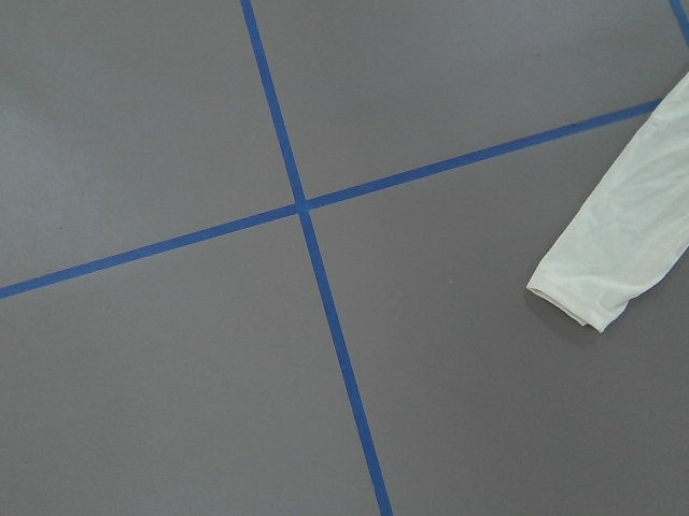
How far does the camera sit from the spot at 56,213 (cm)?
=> 47.6 centimetres
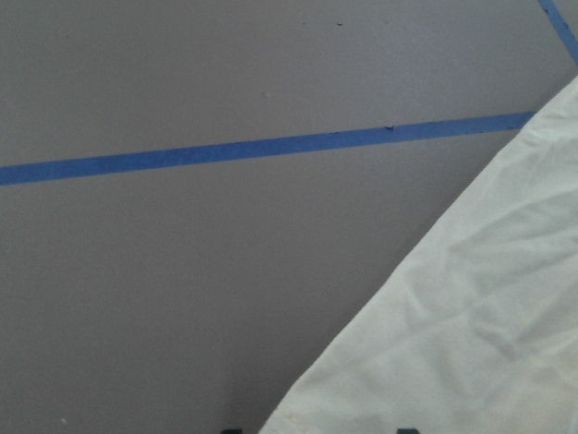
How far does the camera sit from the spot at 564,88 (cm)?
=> 24.2 centimetres
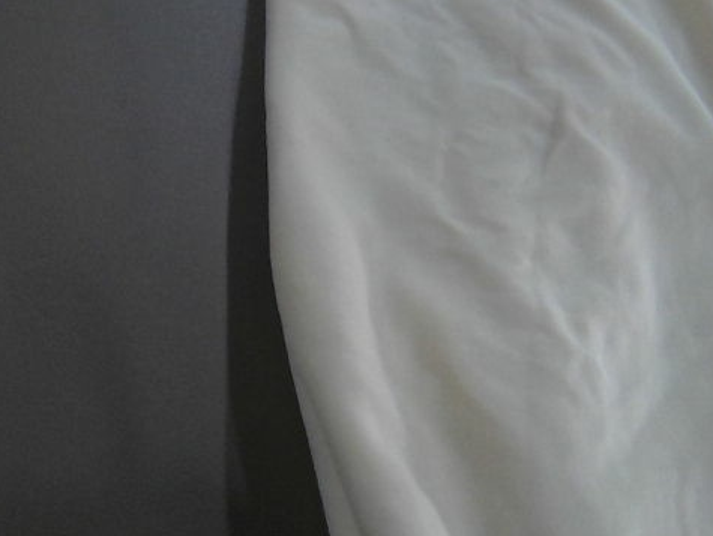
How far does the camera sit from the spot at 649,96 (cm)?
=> 24.2 centimetres
